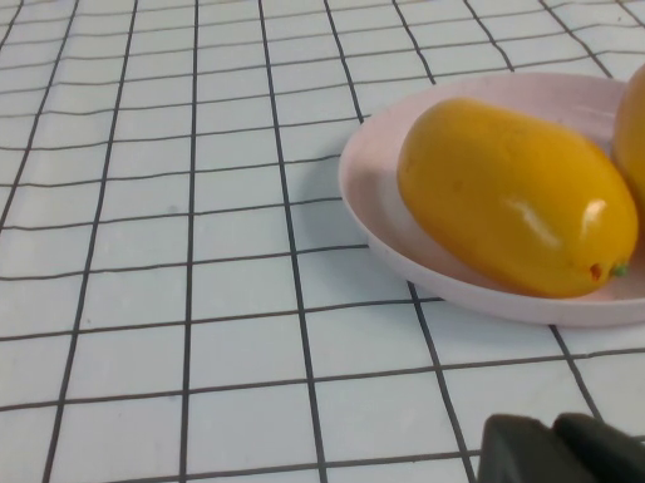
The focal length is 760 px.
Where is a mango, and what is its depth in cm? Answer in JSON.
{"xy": [513, 191], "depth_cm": 28.5}
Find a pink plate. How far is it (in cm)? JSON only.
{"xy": [577, 100], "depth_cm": 40.0}
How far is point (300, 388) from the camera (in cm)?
28.9
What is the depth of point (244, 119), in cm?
44.9
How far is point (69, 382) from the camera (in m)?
0.31
